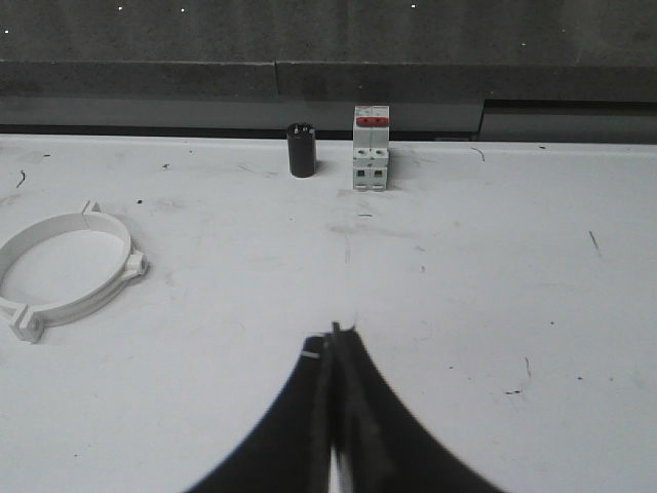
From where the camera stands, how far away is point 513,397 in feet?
1.157

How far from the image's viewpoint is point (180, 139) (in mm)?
608

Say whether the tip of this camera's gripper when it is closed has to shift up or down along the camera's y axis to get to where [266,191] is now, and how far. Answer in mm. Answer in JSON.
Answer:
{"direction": "up", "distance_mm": 77}

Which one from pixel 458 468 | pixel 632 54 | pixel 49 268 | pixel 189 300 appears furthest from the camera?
pixel 632 54

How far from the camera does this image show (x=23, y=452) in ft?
1.101

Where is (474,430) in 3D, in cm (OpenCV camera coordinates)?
(9.9, 13.0, 33.7)

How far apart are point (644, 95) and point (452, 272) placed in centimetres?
28.4

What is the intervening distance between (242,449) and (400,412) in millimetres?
26

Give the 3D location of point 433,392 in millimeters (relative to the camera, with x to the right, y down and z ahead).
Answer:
(76, 111, 357)

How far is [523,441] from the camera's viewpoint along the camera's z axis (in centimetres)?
33.1

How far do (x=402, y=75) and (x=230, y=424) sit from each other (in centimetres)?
37.5

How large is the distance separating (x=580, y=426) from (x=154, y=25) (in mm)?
607

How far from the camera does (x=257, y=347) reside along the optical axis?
390 millimetres

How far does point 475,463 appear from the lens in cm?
32.2

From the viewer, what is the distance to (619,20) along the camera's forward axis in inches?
22.80

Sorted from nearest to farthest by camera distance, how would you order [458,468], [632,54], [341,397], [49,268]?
[458,468] < [341,397] < [49,268] < [632,54]

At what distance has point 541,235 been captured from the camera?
18.44 inches

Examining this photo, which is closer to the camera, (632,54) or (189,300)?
(189,300)

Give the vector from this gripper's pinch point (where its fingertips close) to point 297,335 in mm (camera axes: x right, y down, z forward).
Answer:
(-25, 47, 281)

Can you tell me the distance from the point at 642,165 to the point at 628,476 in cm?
35.0

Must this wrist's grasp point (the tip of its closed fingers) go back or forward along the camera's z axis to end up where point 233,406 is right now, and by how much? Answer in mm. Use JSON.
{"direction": "forward", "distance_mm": 239}

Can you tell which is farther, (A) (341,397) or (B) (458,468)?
(A) (341,397)

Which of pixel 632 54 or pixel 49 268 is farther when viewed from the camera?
pixel 632 54

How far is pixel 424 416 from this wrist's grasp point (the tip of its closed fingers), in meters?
0.254

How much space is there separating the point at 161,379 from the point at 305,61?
34.5cm

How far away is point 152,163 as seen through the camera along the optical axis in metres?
0.573

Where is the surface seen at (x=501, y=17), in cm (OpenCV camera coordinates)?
(20.7, -25.4, 59.8)
